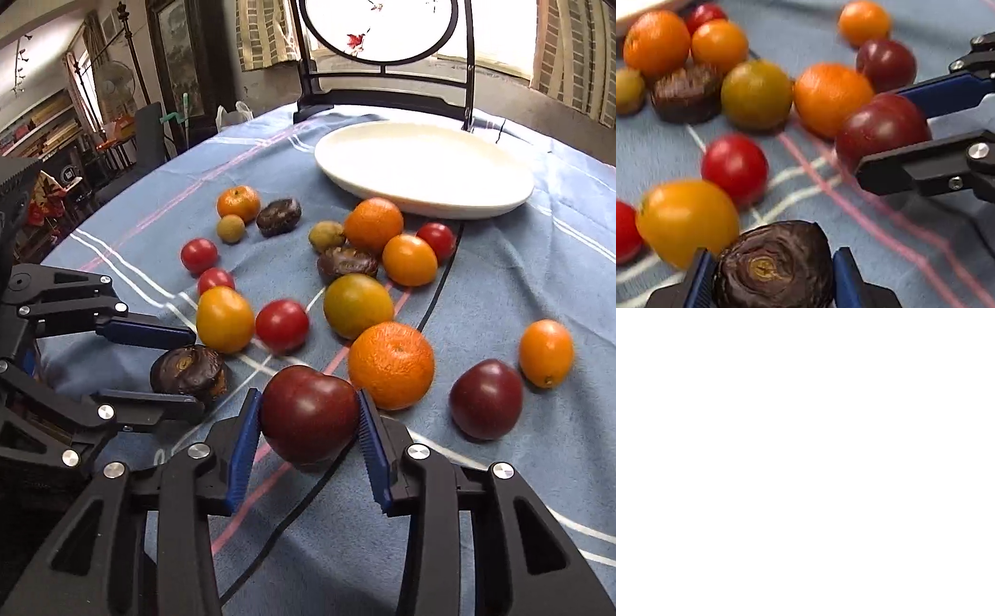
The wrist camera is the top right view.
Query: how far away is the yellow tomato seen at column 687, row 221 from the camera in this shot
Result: 0.123 metres
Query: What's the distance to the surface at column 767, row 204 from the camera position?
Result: 0.164 metres
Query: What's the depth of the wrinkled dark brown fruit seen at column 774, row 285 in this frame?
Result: 0.108 metres
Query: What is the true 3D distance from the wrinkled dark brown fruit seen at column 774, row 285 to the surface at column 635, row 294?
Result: 0.063 metres
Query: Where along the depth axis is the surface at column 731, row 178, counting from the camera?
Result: 0.148 metres
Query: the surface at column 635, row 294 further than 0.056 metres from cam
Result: yes
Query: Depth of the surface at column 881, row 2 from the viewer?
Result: 0.322 metres
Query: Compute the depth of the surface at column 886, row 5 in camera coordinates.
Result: 0.319 metres
